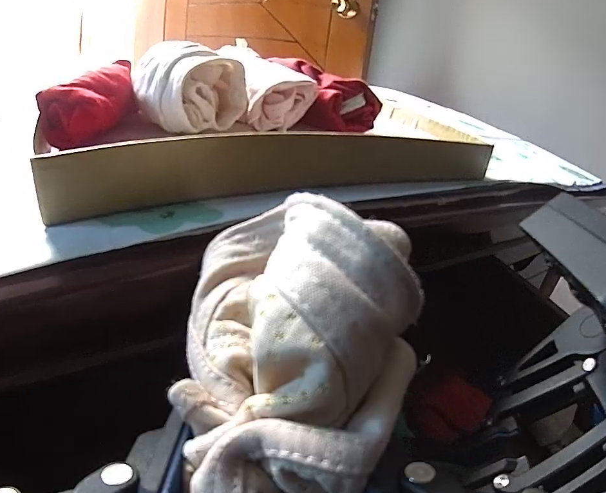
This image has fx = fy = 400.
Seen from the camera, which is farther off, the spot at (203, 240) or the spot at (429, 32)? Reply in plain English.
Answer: Comparing the spot at (429, 32) and the spot at (203, 240), the more distant object is the spot at (429, 32).
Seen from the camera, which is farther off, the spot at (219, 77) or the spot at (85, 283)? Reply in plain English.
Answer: Comparing the spot at (85, 283) and the spot at (219, 77), the more distant object is the spot at (219, 77).
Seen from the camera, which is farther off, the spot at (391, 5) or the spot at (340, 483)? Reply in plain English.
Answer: Comparing the spot at (340, 483) and the spot at (391, 5), the more distant object is the spot at (391, 5).
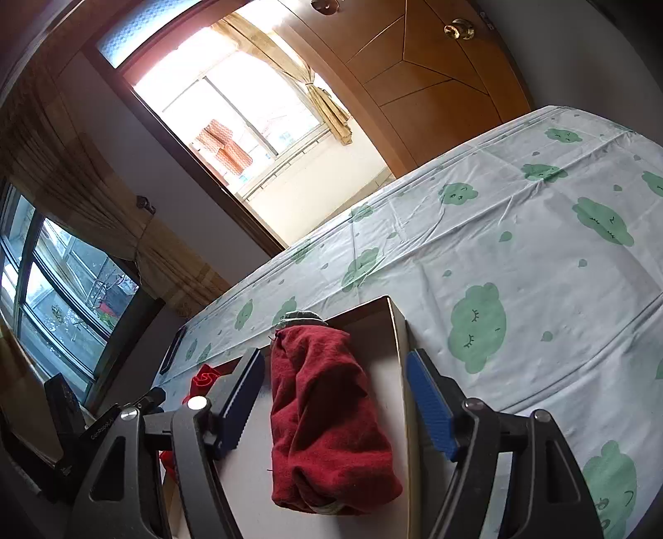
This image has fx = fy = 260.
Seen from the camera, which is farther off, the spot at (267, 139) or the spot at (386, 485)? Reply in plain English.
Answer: Comparing the spot at (386, 485) and the spot at (267, 139), the more distant object is the spot at (267, 139).
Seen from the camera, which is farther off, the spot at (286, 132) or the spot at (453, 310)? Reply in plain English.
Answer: Comparing the spot at (453, 310) and the spot at (286, 132), the more distant object is the spot at (286, 132).
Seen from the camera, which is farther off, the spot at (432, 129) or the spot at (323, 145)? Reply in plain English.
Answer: Comparing the spot at (323, 145) and the spot at (432, 129), the more distant object is the spot at (323, 145).
